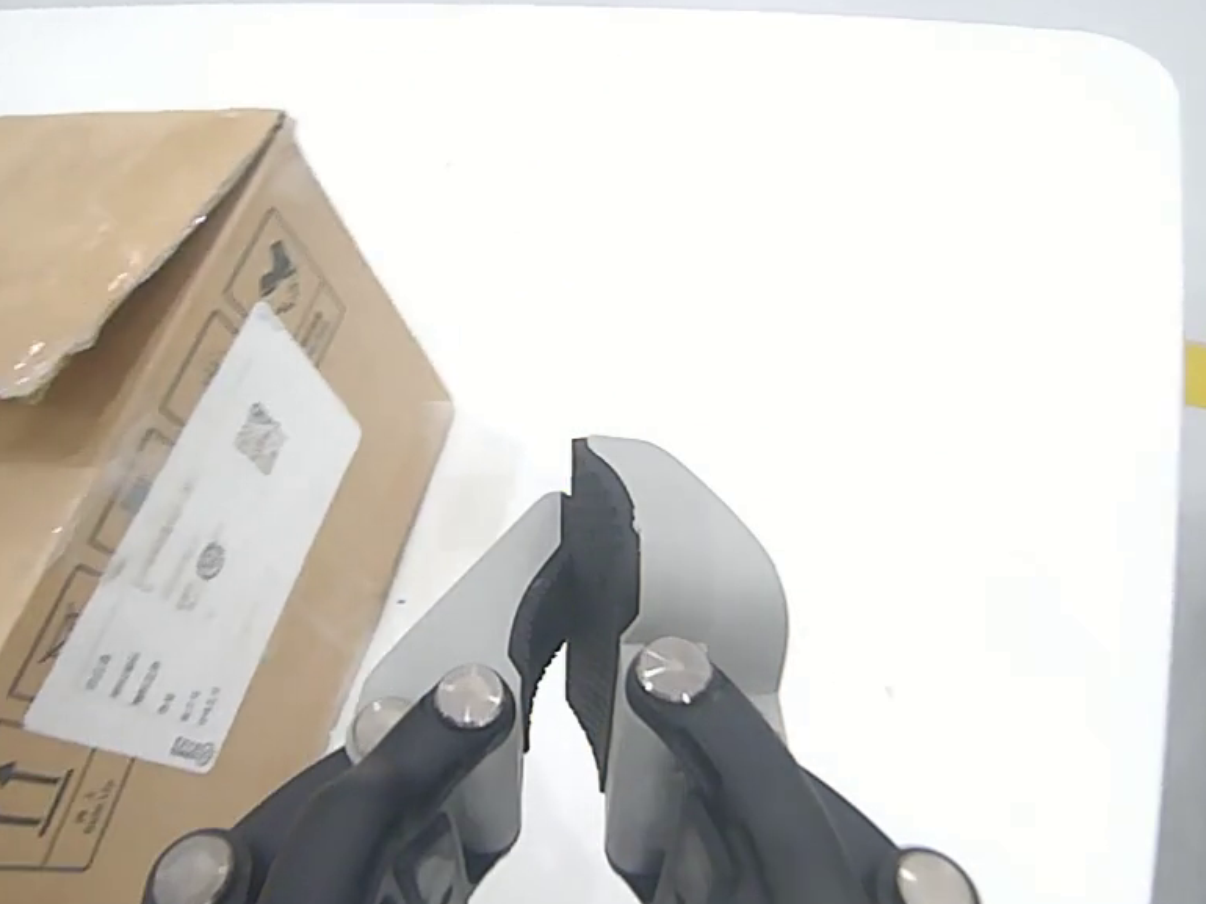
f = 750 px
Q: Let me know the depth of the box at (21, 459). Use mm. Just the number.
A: 188
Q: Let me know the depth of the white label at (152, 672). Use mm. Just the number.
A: 212
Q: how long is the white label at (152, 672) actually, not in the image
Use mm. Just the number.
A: 128
